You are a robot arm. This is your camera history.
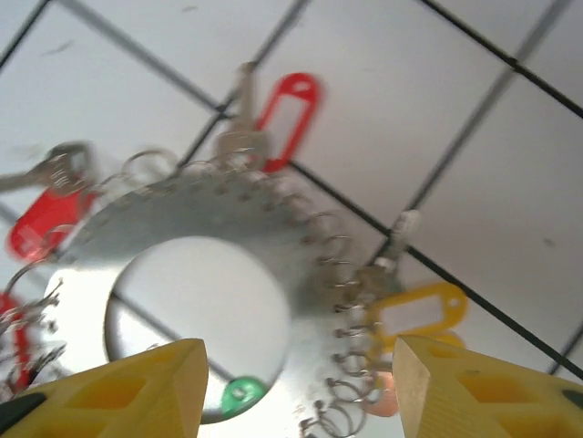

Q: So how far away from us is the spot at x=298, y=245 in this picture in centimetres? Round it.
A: 17 centimeters.
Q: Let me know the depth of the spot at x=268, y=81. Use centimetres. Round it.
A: 17 centimeters.
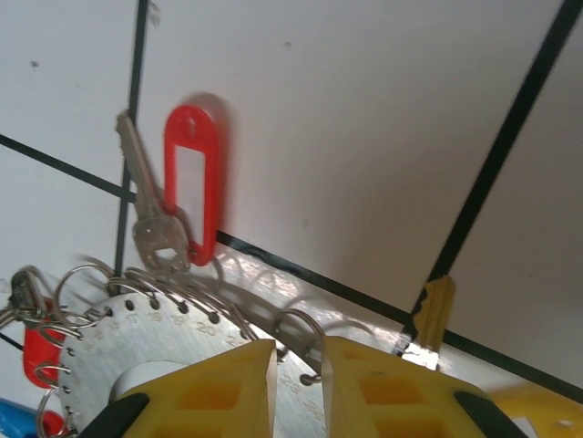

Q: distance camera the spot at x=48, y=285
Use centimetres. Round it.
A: 15 centimeters.
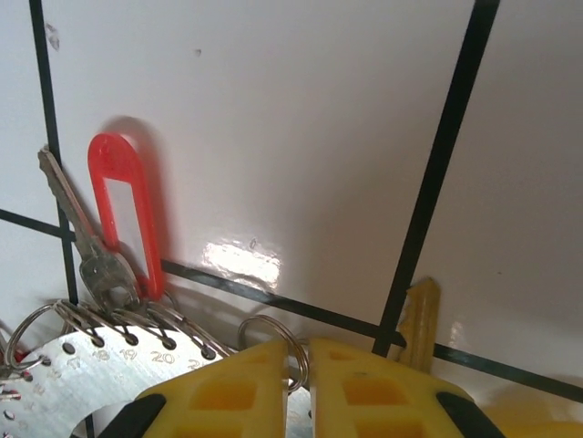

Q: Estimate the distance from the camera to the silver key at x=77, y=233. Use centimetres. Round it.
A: 11 centimeters.
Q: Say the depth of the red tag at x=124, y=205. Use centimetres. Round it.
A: 10 centimeters.
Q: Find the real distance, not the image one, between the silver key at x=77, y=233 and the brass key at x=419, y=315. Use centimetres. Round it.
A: 10 centimeters.
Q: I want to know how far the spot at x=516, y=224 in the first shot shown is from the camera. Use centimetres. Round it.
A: 17 centimeters.
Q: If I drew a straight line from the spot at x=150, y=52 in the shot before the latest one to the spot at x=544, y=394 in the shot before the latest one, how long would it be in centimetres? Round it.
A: 14 centimeters.
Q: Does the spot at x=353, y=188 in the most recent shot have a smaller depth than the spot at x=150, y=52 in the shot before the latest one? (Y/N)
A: Y.
